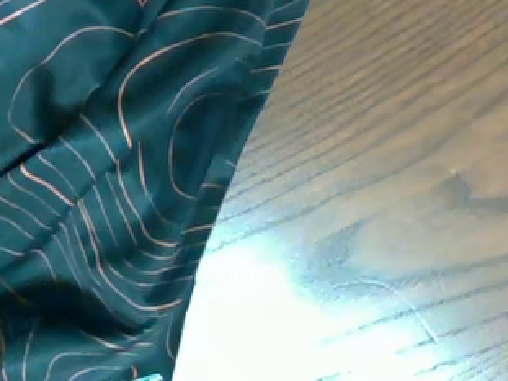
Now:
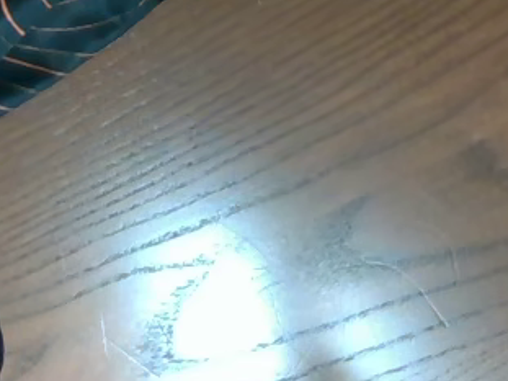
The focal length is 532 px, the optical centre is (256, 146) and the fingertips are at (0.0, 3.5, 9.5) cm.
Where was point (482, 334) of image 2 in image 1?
[469, 350]
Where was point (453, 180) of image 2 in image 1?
[435, 208]
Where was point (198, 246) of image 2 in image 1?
[221, 264]
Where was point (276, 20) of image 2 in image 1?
[284, 75]
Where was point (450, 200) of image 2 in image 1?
[433, 225]
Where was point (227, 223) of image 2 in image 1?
[243, 244]
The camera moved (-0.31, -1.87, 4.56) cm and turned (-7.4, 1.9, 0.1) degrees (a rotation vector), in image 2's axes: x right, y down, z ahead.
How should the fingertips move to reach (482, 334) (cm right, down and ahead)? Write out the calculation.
In image 1: (469, 350)
Lens distortion: small
With the camera's turn undone = (469, 350) rotated by (7.4, -1.9, -0.1) degrees = (441, 272)
Disparity in y = 272 - 334 = -62 px
Pixels from centre = 272 - 146 = 126 px
Depth = (focal length · move down - pixels from centre · move ahead) / disparity = (532 · (-1.87) - 126 · 4.56) / (-62) = (-994.84 - 574.56) / (-62) = -1569.4 / (-62) = 25.3 cm
Right of the camera ≈ 10.9 cm
Down from the camera ≈ 9.0 cm
From the fingertips = (right, down, depth) - fingertips = (10.9, 9.0, 25.3) - (0.0, 3.5, 9.5) = (10.9, 5.5, 15.8) cm
Between the fingers? no
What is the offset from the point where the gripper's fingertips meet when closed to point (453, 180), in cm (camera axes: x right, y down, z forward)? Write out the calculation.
In image 1: (435, 208)
Lens distortion: small
With the camera's turn undone = (435, 208) rotated by (7.4, -1.9, -0.1) degrees = (414, 138)
Disparity in y = 138 - 180 = -42 px
Pixels from centre = 138 - 146 = -8 px
Depth = (focal length · move down - pixels from centre · move ahead) / disparity = (532 · (-1.87) - (-8) · 4.56) / (-42) = (-994.84 - (-36.48)) / (-42) = -958.36 / (-42) = 22.8 cm
Right of the camera = (x - centre x) · depth / focal length = (453 - 256) · 22.8 / 532 = 8.4 cm
Down from the camera = (y - centre y) · depth / focal length = (180 - 146) · 22.8 / 532 = 1.5 cm
From the fingertips = (right, down, depth) - fingertips = (8.4, 1.5, 22.8) - (0.0, 3.5, 9.5) = (8.4, -2.0, 13.3) cm
Between the fingers? no
